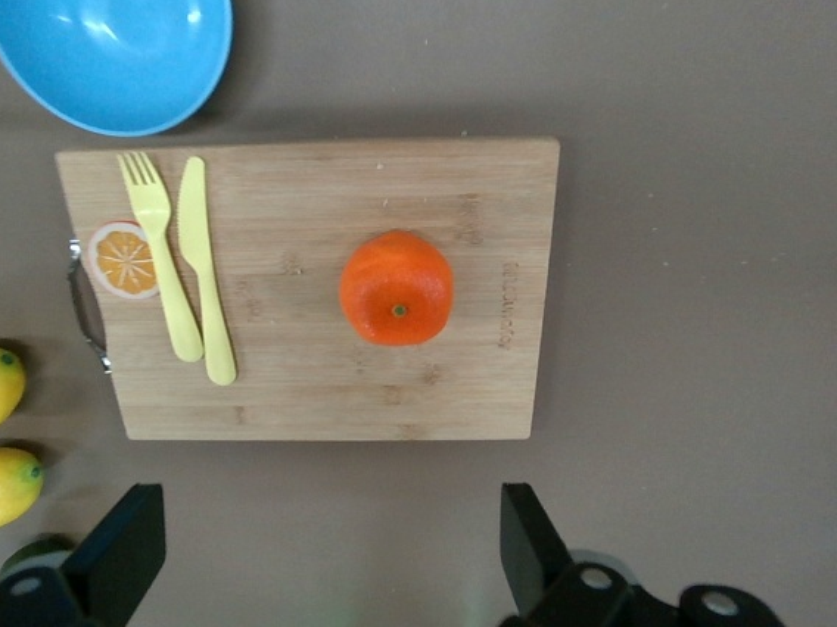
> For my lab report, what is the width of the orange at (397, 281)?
approx. 7.0 centimeters
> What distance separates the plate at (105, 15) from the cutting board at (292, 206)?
approx. 15.8 centimeters
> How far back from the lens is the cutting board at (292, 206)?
approx. 38.3 centimeters
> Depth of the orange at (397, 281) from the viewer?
approx. 34.1 centimeters
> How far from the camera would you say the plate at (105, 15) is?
approx. 33.6 centimeters
